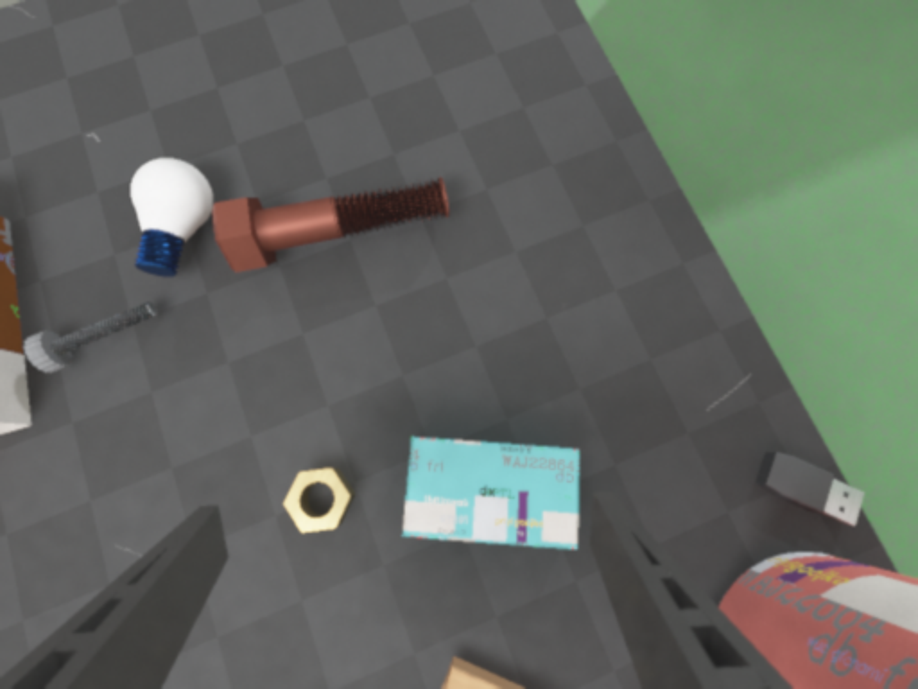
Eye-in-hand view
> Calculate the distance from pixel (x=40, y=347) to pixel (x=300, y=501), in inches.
4
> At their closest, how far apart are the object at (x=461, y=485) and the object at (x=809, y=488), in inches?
3
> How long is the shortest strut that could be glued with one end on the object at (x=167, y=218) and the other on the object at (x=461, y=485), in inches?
4
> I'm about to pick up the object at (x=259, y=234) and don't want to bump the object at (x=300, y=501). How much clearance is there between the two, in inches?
3
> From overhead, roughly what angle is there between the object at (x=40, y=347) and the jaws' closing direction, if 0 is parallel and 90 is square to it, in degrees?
23
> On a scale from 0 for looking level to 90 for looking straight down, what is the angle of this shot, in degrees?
77
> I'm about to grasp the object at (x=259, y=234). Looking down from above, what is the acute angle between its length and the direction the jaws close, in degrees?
10
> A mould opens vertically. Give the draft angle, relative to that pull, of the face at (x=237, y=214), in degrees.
89
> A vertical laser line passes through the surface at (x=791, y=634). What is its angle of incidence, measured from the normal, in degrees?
90
